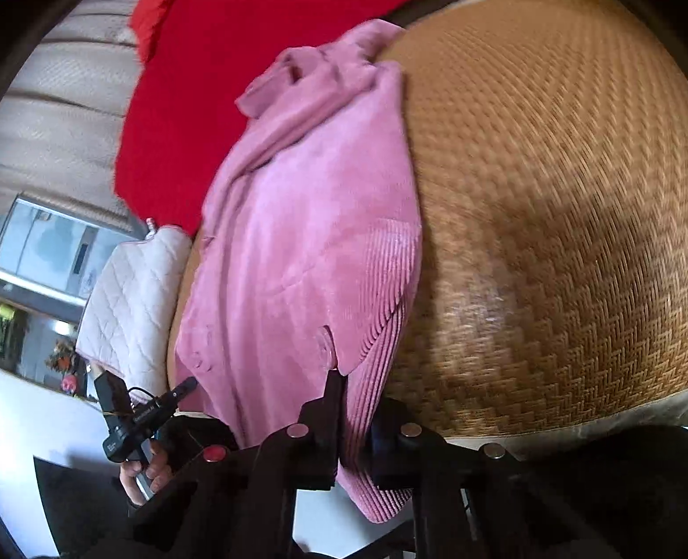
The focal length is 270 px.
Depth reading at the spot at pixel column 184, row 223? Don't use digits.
Seventy-five centimetres.
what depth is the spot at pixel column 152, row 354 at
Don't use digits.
Sixty-three centimetres.
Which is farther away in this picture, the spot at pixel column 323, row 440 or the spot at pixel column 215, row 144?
The spot at pixel column 215, row 144.
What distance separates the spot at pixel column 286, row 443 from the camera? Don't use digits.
Seven centimetres.
